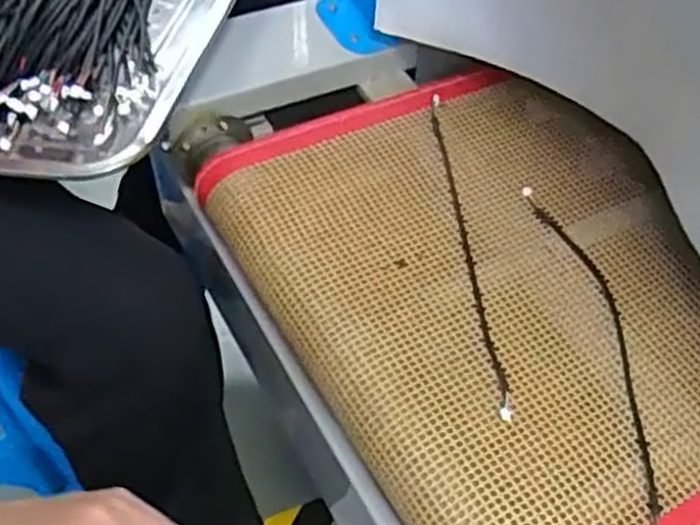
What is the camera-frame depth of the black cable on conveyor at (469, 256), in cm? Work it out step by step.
Edges: (432, 98), (510, 422)
Physical size across the view ≈ 23.1 cm
Size in pixels = sqrt((510 - 432)^2 + (422 - 98)^2) = 333 px
Focal length ≈ 790 px
Depth = focal length * physical size / size in pixels = 790 * 23.1 / 333 = 54.8 cm
